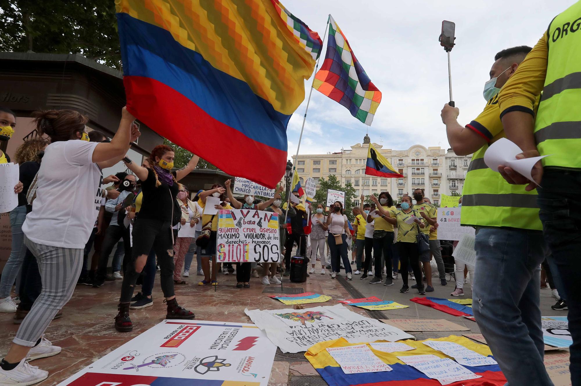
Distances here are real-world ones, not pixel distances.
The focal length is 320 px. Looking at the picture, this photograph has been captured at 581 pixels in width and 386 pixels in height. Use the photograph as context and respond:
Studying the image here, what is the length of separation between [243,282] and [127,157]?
148 inches

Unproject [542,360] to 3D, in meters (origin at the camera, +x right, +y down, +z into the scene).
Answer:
(1.13, 0.75, 1.43)

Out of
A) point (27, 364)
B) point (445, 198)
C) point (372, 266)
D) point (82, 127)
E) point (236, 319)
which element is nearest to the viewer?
point (27, 364)

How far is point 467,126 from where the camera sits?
5.41 ft

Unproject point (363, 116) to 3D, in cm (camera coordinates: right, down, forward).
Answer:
(150, -158, 657)

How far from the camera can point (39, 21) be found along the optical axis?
25.7 ft

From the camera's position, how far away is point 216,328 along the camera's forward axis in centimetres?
325

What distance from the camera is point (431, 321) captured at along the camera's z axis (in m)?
3.93

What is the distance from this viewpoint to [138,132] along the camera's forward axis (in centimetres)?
240

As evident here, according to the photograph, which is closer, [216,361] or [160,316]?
[216,361]

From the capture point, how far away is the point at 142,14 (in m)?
2.13

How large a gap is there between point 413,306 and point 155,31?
193 inches

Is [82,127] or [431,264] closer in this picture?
[82,127]

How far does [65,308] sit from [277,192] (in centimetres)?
372

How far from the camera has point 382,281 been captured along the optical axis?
7762mm

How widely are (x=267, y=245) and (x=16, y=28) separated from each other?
29.1ft

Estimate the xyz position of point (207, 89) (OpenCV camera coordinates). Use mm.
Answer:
(-669, -834, 2566)

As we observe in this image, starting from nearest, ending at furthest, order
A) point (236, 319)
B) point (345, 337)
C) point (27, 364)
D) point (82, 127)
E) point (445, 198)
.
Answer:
point (27, 364) < point (82, 127) < point (345, 337) < point (236, 319) < point (445, 198)

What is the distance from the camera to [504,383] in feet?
7.16

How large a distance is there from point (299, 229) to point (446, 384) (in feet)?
20.0

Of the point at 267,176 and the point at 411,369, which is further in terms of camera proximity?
the point at 267,176

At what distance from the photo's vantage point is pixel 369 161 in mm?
8312

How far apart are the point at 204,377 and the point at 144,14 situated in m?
2.49
